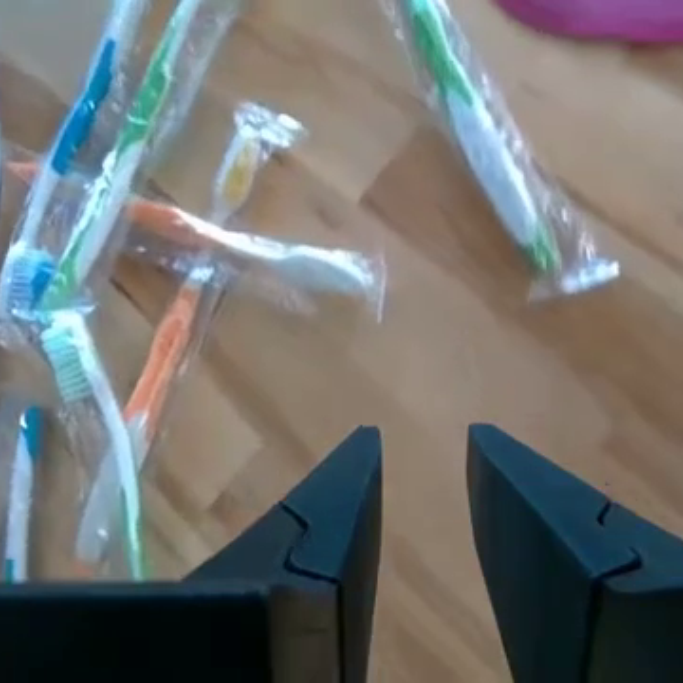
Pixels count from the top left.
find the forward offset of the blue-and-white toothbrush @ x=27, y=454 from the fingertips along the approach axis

115 millimeters

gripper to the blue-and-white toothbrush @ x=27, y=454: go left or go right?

Left

